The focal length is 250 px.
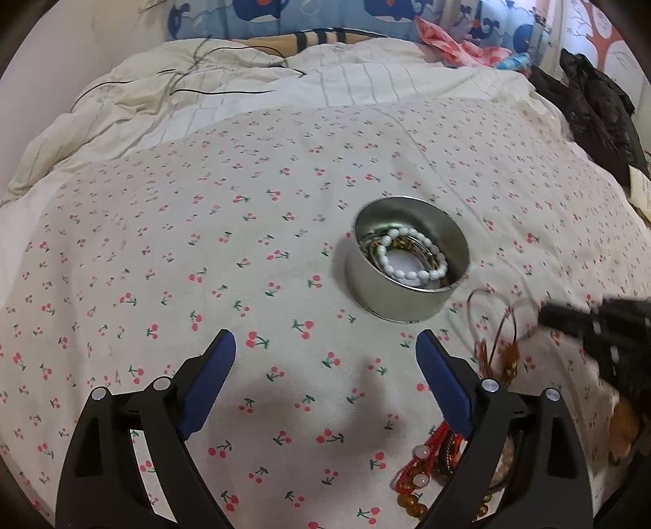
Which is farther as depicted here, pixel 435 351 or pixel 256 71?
pixel 256 71

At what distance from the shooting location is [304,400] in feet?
0.505

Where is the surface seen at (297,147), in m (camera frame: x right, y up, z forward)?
(-0.037, 0.164, 0.319)

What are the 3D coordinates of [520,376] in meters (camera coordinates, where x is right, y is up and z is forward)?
(0.169, -0.096, 0.151)

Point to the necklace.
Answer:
[494,325]

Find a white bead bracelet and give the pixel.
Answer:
(414, 258)

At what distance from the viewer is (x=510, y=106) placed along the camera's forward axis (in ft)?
1.485

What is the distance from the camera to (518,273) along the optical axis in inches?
7.77

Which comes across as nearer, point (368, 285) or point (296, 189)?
point (368, 285)

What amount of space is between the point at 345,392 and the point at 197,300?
142 mm

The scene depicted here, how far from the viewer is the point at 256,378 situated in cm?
16.1

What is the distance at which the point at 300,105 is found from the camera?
41.4cm

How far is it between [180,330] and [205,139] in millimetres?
331

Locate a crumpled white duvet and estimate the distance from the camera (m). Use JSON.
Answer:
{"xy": [183, 106], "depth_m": 0.460}

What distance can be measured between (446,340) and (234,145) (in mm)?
371

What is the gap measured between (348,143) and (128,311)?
1.117ft

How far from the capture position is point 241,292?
198 mm

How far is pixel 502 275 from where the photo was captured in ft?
0.661

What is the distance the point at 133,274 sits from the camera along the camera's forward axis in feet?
0.650

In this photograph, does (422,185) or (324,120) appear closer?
(422,185)
